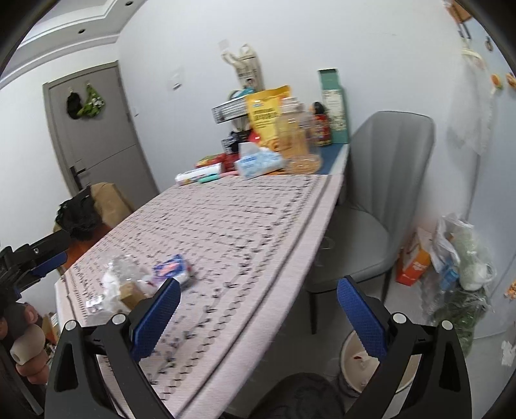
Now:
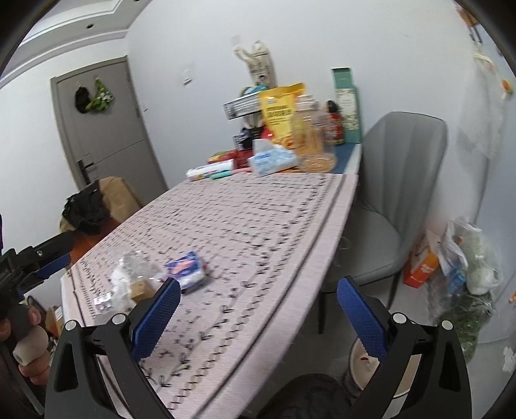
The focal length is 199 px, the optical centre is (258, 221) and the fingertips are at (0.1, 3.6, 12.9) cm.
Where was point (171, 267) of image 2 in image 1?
[158, 270]
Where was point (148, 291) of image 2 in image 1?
[136, 293]
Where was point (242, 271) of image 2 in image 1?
[225, 272]
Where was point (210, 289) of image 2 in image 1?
[194, 290]
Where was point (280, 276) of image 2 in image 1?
[261, 276]
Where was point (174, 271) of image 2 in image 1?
[161, 274]
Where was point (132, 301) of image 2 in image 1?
[121, 302]
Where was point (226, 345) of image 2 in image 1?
[209, 344]
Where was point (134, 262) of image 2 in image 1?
[123, 265]
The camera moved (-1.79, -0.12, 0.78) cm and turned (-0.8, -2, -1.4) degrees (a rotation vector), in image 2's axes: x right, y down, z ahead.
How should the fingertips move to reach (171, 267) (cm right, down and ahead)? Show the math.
Match in image 1: (158, 270)
Lens distortion: too large to triangulate
Depth by eye ≈ 30.2 cm
Right of the camera ≈ -14.4 cm
Down from the camera ≈ 7.7 cm
Offset = (right, down, depth) − fingertips = (-14.4, 7.7, 30.2) − (0.1, 3.6, 12.9) = (-14.5, 4.1, 17.3) cm
Between the fingers? no
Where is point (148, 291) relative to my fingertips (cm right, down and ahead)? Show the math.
Match in image 1: (136, 293)
Lens distortion: too large to triangulate
Depth by eye ≈ 24.0 cm
Right of the camera ≈ -15.6 cm
Down from the camera ≈ 10.1 cm
Offset = (right, down, depth) − fingertips = (-15.6, 10.1, 24.0) − (0.1, 3.6, 12.9) = (-15.7, 6.5, 11.1) cm
Between the fingers? no
